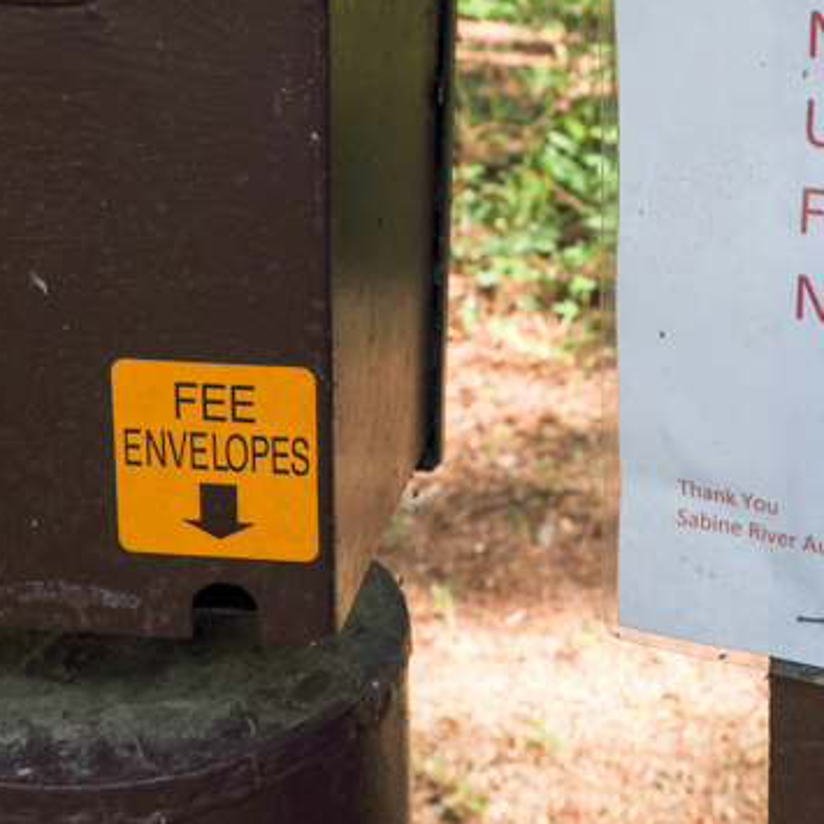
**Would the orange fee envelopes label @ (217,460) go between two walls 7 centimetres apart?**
No

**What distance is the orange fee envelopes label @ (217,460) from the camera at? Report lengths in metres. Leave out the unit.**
0.696

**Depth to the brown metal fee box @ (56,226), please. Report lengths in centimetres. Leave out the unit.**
69.0

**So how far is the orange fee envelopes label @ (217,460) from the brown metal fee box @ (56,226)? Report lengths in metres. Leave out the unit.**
0.114

